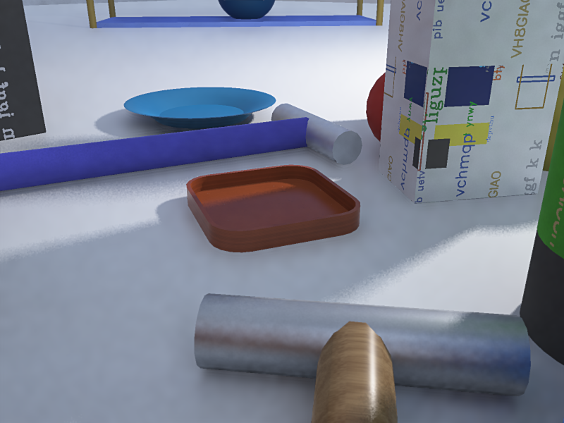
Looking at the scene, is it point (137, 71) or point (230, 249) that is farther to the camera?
point (137, 71)

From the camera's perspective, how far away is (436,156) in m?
0.33

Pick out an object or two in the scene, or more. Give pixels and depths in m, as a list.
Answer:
- tray (271,206): 0.329 m
- hammer (179,149): 0.395 m

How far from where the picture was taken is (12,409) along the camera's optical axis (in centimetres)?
17.8

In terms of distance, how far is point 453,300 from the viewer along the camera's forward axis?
0.780 feet

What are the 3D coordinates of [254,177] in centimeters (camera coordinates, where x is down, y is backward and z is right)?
(-2.3, -36.6, -1.9)

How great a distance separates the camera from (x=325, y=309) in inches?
7.29

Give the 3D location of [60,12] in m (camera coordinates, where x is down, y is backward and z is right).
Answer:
(-0.894, -2.394, -0.995)

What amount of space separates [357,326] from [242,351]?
4.0 cm

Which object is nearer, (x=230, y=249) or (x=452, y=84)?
(x=230, y=249)

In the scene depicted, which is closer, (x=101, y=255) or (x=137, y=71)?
(x=101, y=255)

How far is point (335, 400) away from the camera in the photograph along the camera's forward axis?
14.8 centimetres

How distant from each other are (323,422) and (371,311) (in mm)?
50

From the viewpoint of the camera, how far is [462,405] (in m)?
0.18

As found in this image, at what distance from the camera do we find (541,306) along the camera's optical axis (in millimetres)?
204

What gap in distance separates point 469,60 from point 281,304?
7.95 inches

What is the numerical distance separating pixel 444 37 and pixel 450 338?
0.19 m

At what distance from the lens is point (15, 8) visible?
453 millimetres
